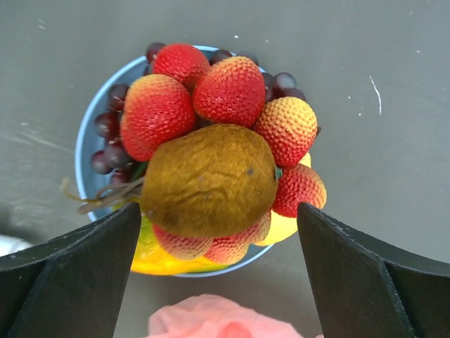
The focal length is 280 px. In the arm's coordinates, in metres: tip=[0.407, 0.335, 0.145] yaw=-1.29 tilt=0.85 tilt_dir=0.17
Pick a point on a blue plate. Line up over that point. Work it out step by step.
Blue plate: at (89, 181)
Going straight down, the gripper lands at: (218, 208)
Error right in the image ≈ -0.097 m
Error up in the image ≈ 0.009 m
Image right, in the arm's axes = (cos(yaw), sin(yaw)) = (cos(-1.29), sin(-1.29)) = (0.277, -0.961)
Image up, in the arm's axes = (-sin(yaw), cos(yaw)) = (0.961, 0.277)
Move = error right · image right + error up · image up = -0.097 · (0.277, -0.961) + 0.009 · (0.961, 0.277) = (-0.018, 0.096) m
Target = tip + move = (0.407, 0.335) + (-0.018, 0.096) = (0.389, 0.431) m
Distance to move = √((-0.018)² + 0.096²) = 0.098 m
Lined up before moving (within 0.02 m)? 0.098 ≥ 0.02, so no
